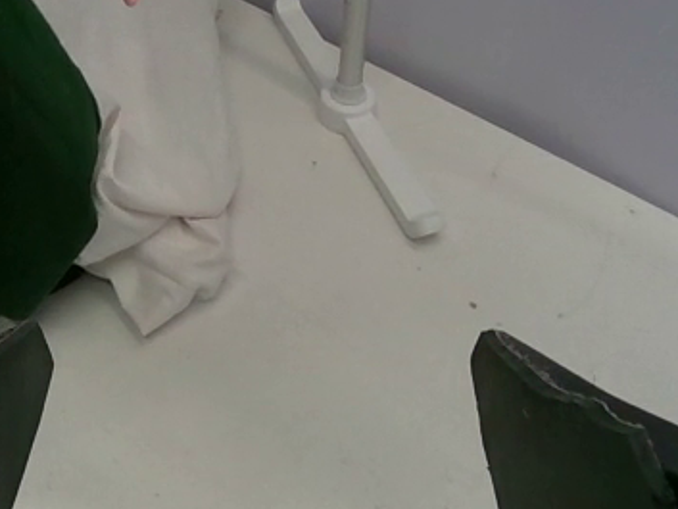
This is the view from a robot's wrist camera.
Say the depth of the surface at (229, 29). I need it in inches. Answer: 33.6
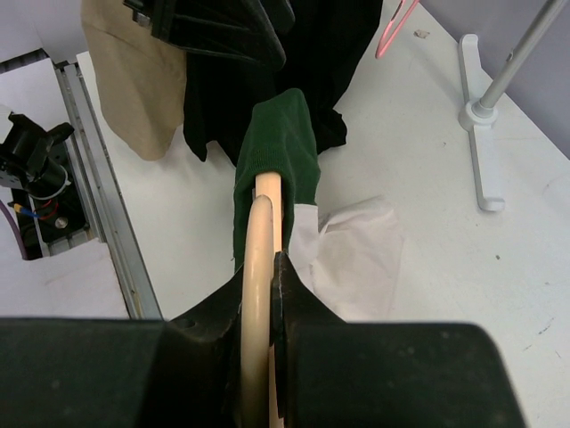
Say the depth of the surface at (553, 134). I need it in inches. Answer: 23.7
